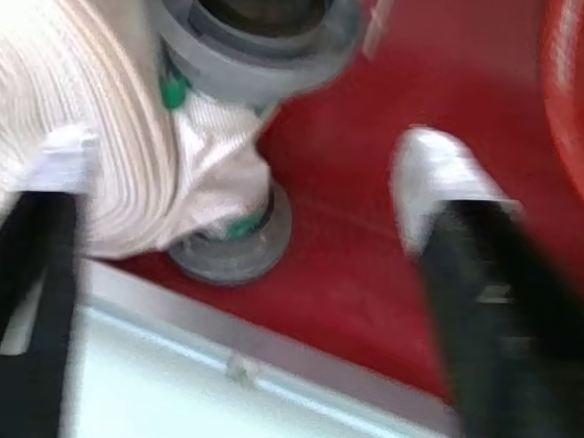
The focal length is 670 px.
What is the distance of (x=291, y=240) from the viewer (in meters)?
0.577

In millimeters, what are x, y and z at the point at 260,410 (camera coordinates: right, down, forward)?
(-22, 125, 457)

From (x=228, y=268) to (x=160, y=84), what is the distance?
20.9cm

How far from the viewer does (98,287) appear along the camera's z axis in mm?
468

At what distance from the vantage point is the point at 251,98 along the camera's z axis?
1.116 feet

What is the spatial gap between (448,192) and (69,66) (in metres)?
0.258

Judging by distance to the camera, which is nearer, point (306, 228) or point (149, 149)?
point (149, 149)

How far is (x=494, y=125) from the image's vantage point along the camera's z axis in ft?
1.444

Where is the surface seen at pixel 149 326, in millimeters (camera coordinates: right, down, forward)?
(-98, 74, 469)

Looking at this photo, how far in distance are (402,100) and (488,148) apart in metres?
0.064

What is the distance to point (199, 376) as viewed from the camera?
18.29 inches

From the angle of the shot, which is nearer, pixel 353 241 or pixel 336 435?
pixel 336 435

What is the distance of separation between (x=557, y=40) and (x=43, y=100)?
241 mm

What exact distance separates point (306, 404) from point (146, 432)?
106 mm

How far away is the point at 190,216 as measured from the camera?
479 millimetres

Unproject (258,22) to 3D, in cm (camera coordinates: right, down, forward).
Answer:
(-1.6, -9.7, 33.1)

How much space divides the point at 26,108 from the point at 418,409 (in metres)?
0.307

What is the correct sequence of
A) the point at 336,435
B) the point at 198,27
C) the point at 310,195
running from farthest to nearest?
the point at 310,195
the point at 336,435
the point at 198,27

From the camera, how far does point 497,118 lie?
1.422 feet

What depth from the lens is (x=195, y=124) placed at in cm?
37.5

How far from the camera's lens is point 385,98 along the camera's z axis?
0.450 metres

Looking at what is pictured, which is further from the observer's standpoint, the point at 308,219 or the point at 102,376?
the point at 308,219

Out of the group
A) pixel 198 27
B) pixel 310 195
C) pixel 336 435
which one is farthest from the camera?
pixel 310 195
